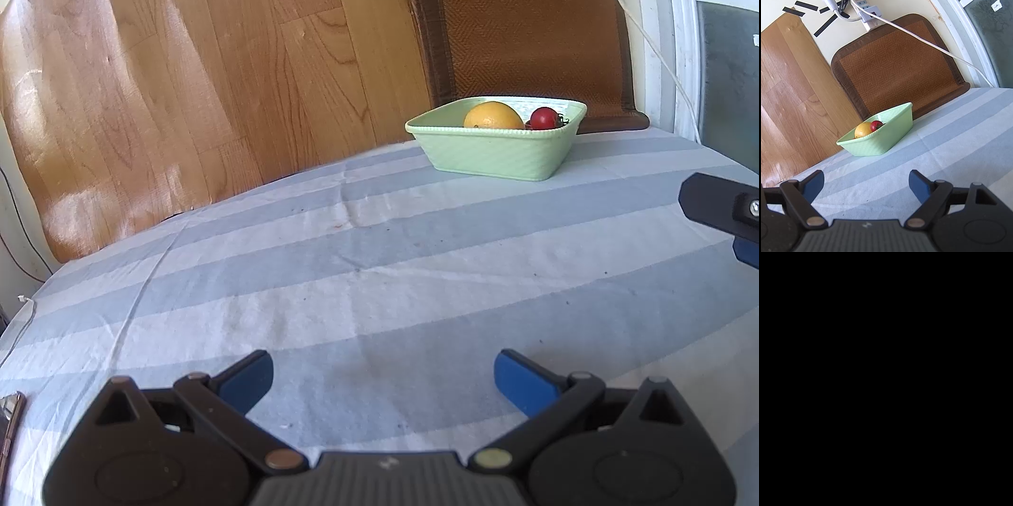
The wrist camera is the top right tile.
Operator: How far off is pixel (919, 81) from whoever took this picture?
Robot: Approx. 21.1 in.
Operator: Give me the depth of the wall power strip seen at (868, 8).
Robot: Approx. 16.6 in.
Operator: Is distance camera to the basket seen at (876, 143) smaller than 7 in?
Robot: No.
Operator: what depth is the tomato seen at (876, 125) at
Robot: Approx. 13.0 in.
